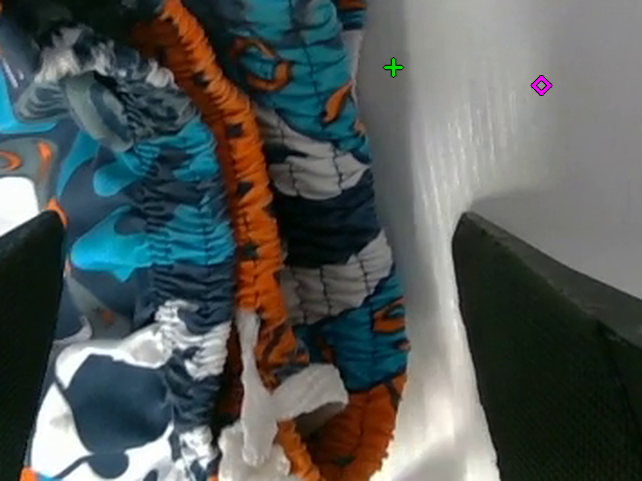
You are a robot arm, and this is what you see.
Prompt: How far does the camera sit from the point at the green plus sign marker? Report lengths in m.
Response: 0.163 m

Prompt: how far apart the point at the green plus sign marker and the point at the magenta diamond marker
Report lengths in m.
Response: 0.033 m

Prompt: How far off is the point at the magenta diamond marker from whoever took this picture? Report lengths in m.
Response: 0.149 m

